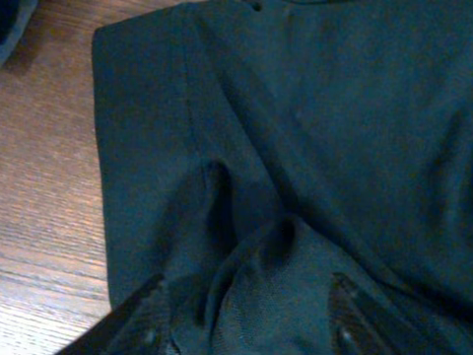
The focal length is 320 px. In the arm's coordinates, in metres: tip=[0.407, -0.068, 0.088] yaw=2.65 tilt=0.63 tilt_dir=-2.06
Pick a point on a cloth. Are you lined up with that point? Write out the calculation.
Cloth: pixel (332, 133)
Spot straight below the gripper: (249, 263)
Offset right in the picture ≈ 0.051 m
Offset up in the picture ≈ 0.079 m
Picture right, in the arm's axes = (cos(yaw), sin(yaw)) = (cos(2.65), sin(2.65)) = (-0.882, 0.472)
Picture up, in the arm's axes = (-sin(yaw), cos(yaw)) = (-0.472, -0.882)
Move = offset right · picture right + offset up · picture up = 0.051 · (-0.882, 0.472) + 0.079 · (-0.472, -0.882) = (-0.082, -0.046) m
Goal = tip + move = (0.407, -0.068) + (-0.082, -0.046) = (0.325, -0.114) m
Length of the move = √((-0.082)² + (-0.046)²) = 0.094 m
Lined up (within 0.02 m)? 0.094 ≥ 0.02, so no
